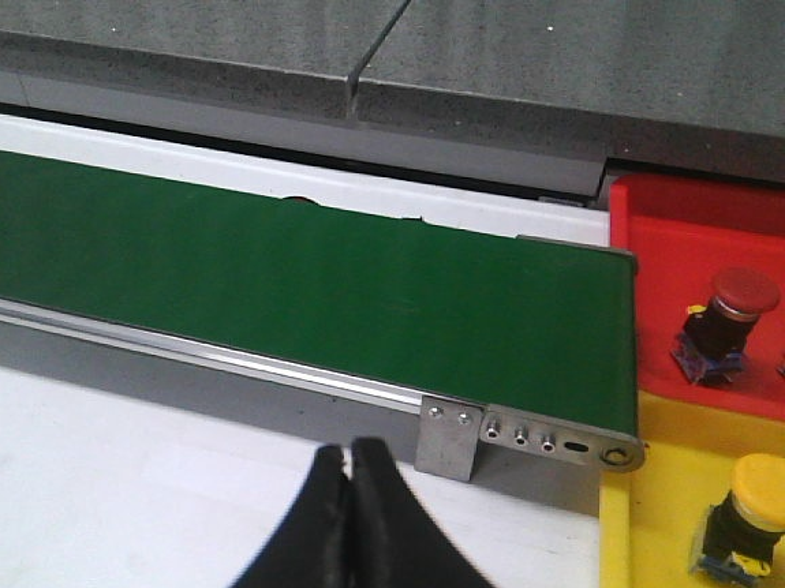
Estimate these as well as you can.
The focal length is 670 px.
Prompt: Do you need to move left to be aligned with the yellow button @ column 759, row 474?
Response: No.

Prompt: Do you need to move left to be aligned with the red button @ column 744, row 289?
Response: No.

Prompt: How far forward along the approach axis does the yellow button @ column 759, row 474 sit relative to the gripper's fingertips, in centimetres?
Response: Roughly 17.0 cm.

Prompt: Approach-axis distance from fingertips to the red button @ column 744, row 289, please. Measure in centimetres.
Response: Roughly 28.5 cm.

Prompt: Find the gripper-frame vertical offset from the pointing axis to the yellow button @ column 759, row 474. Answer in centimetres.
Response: 10.9 cm down.

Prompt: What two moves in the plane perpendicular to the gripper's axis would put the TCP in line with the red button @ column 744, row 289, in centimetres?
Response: 23.2 cm right, 5.8 cm down.

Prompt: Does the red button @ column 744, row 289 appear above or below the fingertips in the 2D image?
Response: Above.

